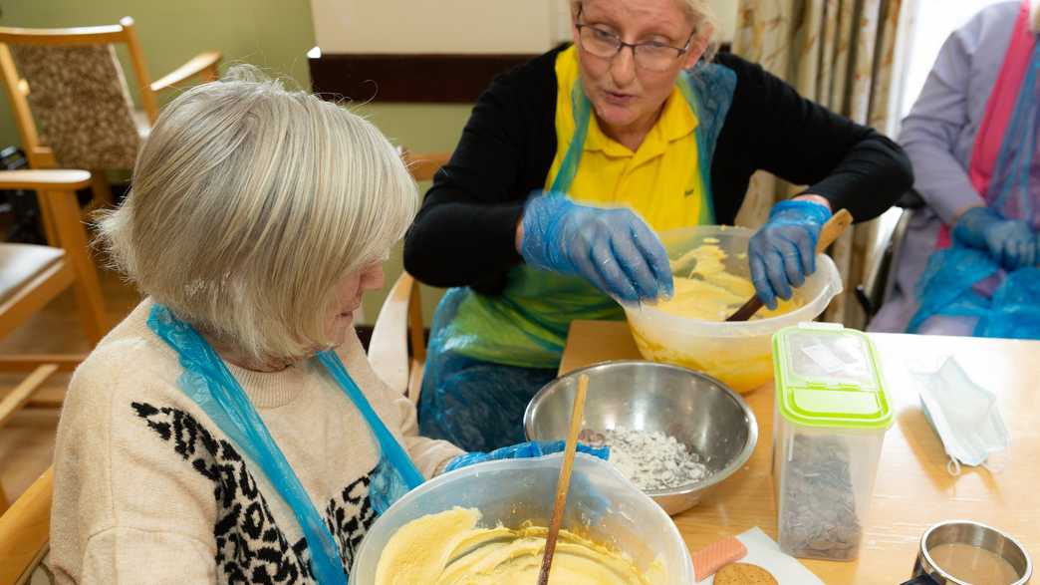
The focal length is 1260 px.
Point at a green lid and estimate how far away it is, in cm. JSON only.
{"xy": [829, 378], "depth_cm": 119.6}
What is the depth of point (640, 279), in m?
1.44
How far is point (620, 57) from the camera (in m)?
1.64
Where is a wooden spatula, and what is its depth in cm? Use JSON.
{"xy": [821, 246], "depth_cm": 155.2}
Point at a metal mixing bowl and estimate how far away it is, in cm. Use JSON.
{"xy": [654, 411], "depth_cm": 147.5}
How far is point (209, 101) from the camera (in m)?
1.15
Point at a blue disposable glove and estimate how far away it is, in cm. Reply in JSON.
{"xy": [521, 452], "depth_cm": 127.6}
